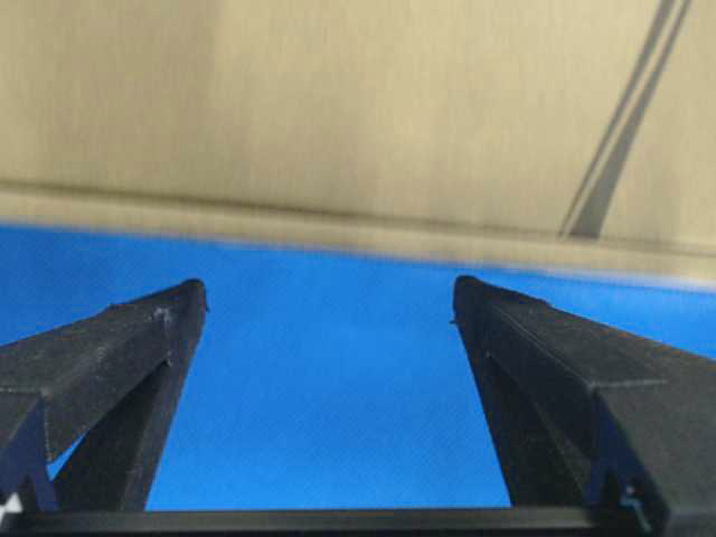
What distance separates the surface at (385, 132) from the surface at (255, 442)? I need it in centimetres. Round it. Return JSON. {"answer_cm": 11}
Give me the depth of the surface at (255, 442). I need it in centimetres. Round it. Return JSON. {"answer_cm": 21}
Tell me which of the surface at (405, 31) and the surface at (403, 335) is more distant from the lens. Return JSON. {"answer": "surface at (403, 335)"}
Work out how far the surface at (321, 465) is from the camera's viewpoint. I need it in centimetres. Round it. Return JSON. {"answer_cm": 21}
